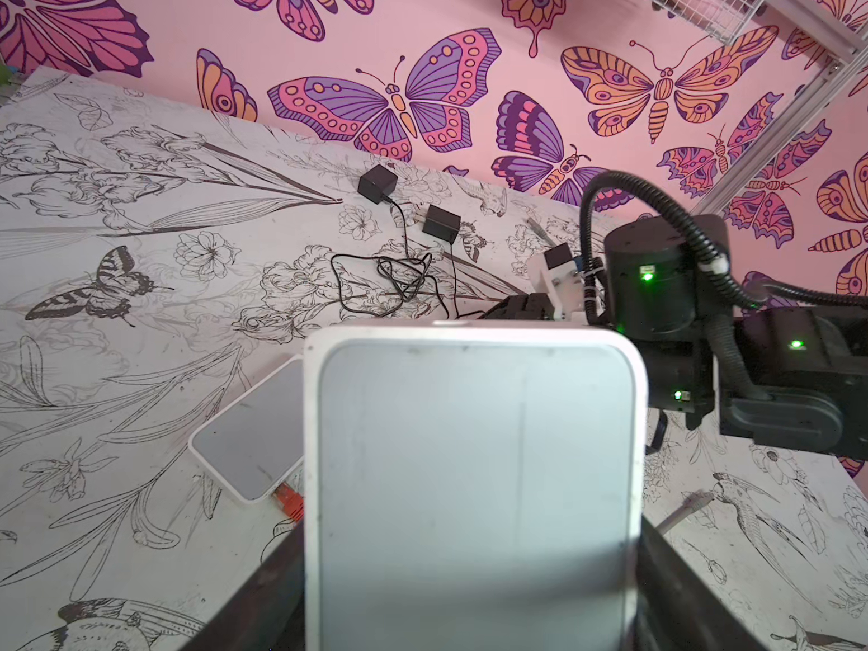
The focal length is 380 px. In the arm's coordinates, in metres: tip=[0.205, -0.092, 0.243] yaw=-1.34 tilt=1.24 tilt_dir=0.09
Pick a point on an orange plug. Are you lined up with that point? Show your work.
Orange plug: at (288, 501)
Where the gripper would land if lowered straight down: (467, 535)
Error right in the image ≈ -0.051 m
Error up in the image ≈ 0.073 m
Image right, in the arm's axes = (cos(yaw), sin(yaw)) = (cos(-1.34), sin(-1.34)) = (0.229, -0.973)
Image up, in the arm's axes = (-sin(yaw), cos(yaw)) = (0.973, 0.229)
Move = error right × image right + error up × image up = -0.051 × (0.229, -0.973) + 0.073 × (0.973, 0.229) = (0.059, 0.066) m
Target = tip + move = (0.205, -0.092) + (0.059, 0.066) = (0.264, -0.026) m
Length of the move = √(0.059² + 0.066²) = 0.089 m
Lined up (within 0.02 m)? 0.089 ≥ 0.02, so no
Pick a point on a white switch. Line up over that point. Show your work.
White switch: at (473, 483)
Where the gripper would land if lowered straight down: (467, 535)
Error right in the image ≈ -0.009 m
Error up in the image ≈ 0.003 m
Image right, in the arm's axes = (cos(yaw), sin(yaw)) = (cos(-1.34), sin(-1.34)) = (0.229, -0.973)
Image up, in the arm's axes = (-sin(yaw), cos(yaw)) = (0.973, 0.229)
Move = error right × image right + error up × image up = -0.009 × (0.229, -0.973) + 0.003 × (0.973, 0.229) = (0.001, 0.009) m
Target = tip + move = (0.205, -0.092) + (0.001, 0.009) = (0.206, -0.083) m
Length of the move = √(0.001² + 0.009²) = 0.009 m
Already lined up (within 0.02 m)? 0.009 < 0.02, so yes
